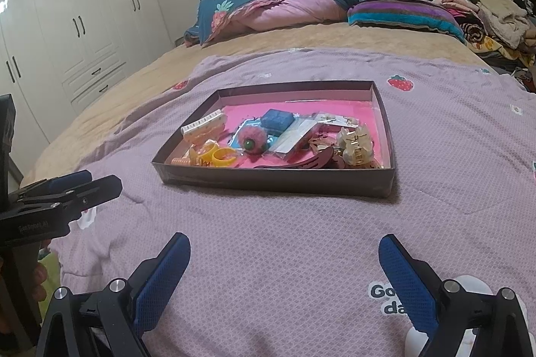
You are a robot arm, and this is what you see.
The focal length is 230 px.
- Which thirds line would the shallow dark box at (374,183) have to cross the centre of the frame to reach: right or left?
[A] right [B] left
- B
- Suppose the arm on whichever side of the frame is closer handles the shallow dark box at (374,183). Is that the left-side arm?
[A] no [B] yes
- A
